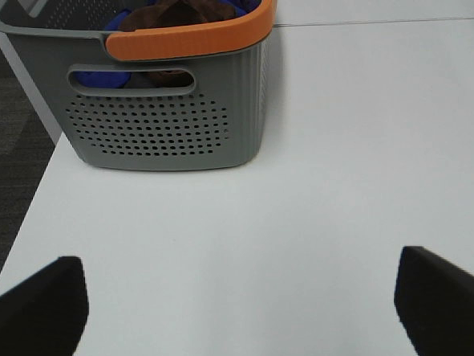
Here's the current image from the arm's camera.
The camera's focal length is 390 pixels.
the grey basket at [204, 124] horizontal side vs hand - Left
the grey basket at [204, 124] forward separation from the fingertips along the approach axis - 31.5 centimetres
